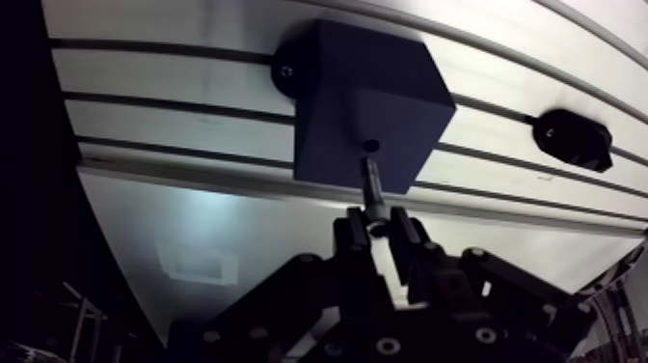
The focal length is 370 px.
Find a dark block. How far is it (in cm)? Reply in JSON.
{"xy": [374, 97], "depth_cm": 17.8}
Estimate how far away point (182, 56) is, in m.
0.232
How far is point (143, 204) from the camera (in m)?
0.337
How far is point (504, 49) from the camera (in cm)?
22.9
